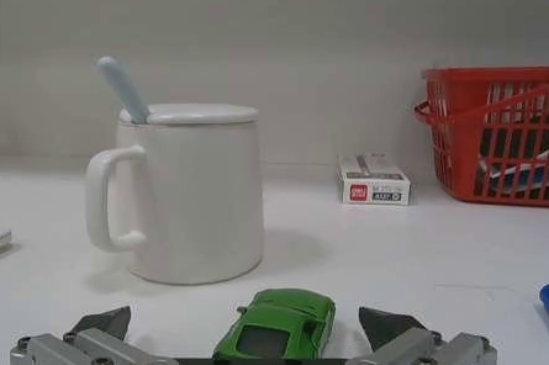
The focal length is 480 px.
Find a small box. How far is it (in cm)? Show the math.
Pixel: (373, 178)
Edge pixels: (341, 179), (408, 179)
Apparent size = 408 - 341 = 67 px
Physical size: about 5.8 cm
Depth = focal length * physical size / apparent size = 480 * 5.8 / 67 = 41.6 cm
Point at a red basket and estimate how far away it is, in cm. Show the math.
Pixel: (531, 136)
Edge pixels: (520, 68), (520, 205)
Apparent size = 205 - 68 = 137 px
Physical size: about 11.6 cm
Depth = focal length * physical size / apparent size = 480 * 11.6 / 137 = 40.6 cm
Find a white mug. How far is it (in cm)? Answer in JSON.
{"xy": [185, 192], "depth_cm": 25.6}
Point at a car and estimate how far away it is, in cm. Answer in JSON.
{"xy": [273, 326], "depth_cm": 19.1}
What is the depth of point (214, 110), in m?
0.26
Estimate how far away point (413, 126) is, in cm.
56.9
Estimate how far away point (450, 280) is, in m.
0.27
